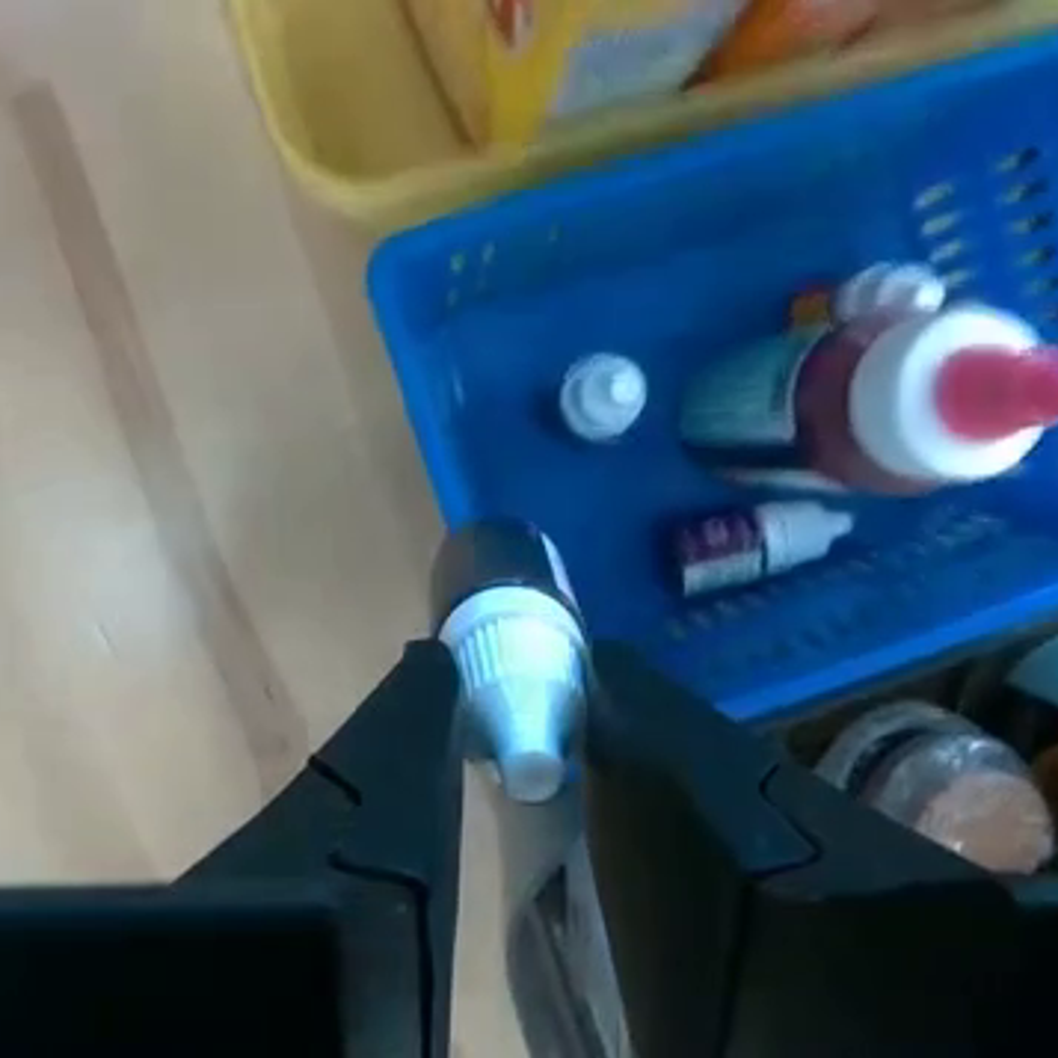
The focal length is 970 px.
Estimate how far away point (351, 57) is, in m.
0.234
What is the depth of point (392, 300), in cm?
18.4
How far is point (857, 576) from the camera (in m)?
0.232
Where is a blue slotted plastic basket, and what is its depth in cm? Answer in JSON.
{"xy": [955, 167], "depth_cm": 21.6}
